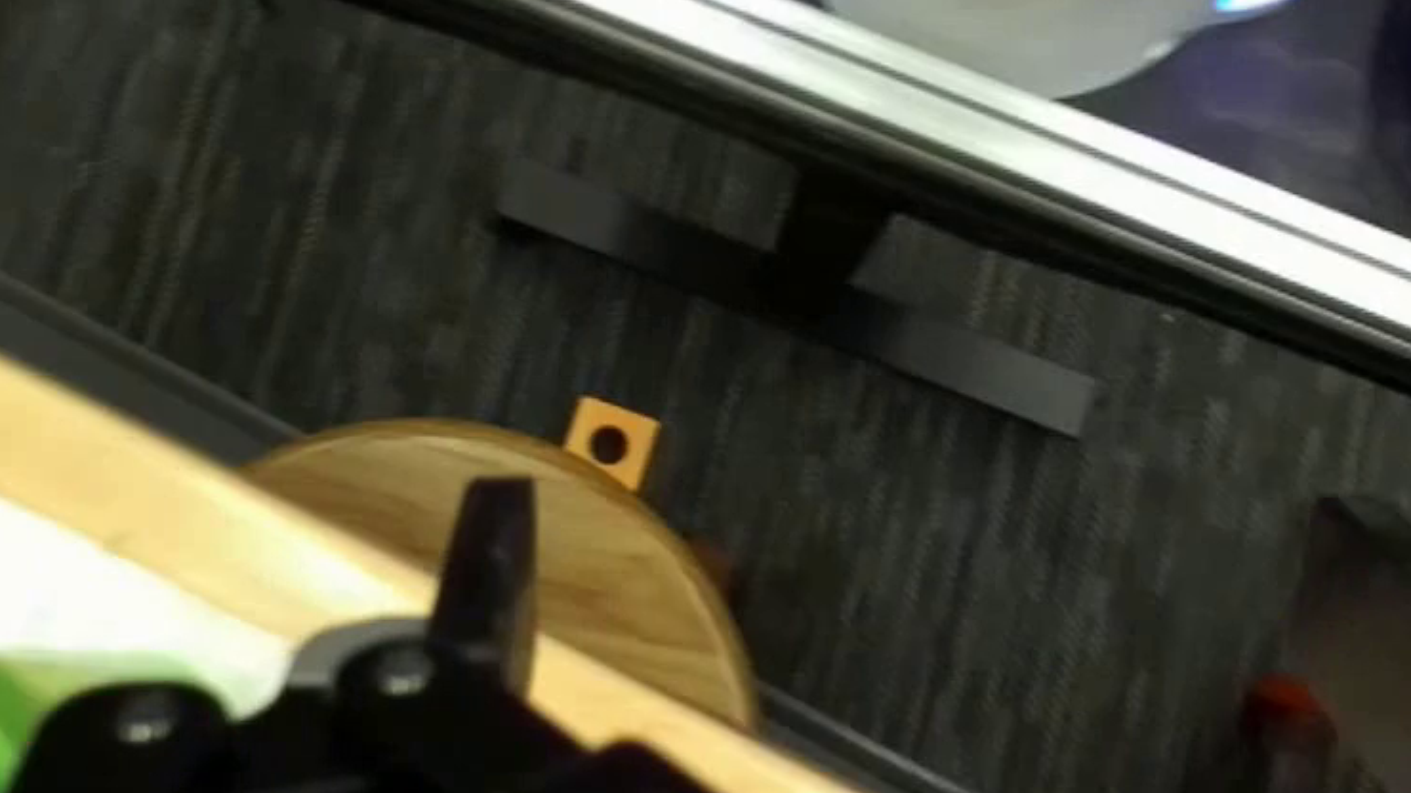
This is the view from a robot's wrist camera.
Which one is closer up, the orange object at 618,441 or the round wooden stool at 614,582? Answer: Pretty sure it's the round wooden stool.
